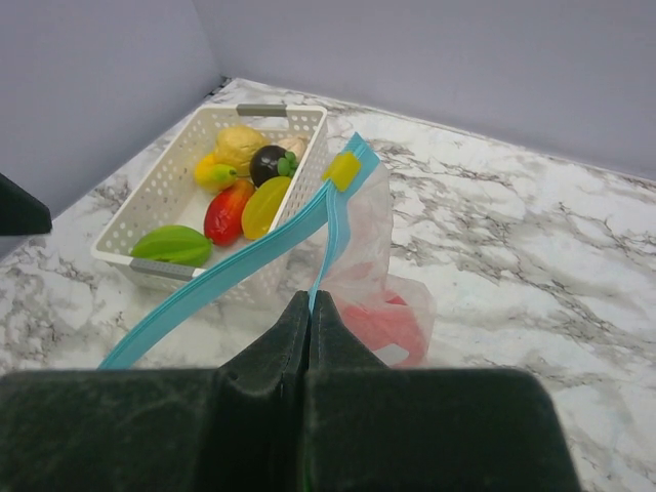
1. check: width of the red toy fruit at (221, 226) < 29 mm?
No.
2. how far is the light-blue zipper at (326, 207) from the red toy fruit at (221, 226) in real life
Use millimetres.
Roughly 372 mm.
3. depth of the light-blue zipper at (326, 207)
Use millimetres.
Roughly 155 mm from the viewpoint.
